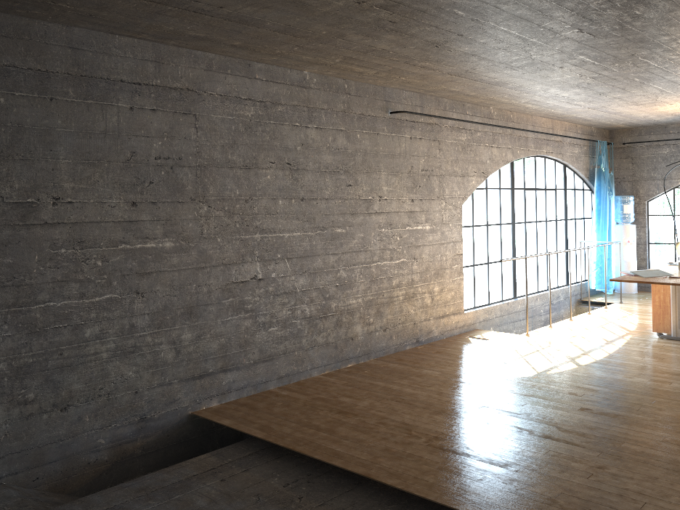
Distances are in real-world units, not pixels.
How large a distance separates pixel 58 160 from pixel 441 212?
13.1ft

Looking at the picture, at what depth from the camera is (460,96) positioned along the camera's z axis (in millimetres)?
6541

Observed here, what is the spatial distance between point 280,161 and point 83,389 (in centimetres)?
217

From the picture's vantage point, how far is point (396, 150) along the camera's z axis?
609 cm

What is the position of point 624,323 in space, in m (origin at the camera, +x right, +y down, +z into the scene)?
(3.24, 0.77, 7.40)

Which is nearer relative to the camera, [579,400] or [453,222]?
[579,400]

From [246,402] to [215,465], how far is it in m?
0.93

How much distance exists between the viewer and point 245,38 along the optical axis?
13.4 feet

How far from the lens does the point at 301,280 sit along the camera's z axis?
5.24 metres

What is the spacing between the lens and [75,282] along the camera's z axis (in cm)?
386

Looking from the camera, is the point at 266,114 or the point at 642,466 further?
the point at 266,114

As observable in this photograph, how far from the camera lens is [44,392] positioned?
12.4 ft

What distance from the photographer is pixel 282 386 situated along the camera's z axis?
16.8ft

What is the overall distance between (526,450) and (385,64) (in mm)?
2955

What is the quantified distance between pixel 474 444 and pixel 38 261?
2.73m

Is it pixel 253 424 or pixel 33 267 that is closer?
pixel 33 267

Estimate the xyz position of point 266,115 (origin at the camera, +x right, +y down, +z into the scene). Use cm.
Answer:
(-57, -108, 489)

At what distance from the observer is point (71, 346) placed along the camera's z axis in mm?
3875

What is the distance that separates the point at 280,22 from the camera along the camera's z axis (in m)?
3.75

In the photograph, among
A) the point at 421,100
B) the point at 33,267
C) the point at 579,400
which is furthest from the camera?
the point at 421,100

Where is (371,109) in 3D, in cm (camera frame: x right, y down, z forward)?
(29, -134, 580)

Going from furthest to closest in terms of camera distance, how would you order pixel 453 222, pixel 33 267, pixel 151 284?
pixel 453 222, pixel 151 284, pixel 33 267

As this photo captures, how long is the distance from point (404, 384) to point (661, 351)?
2652 mm
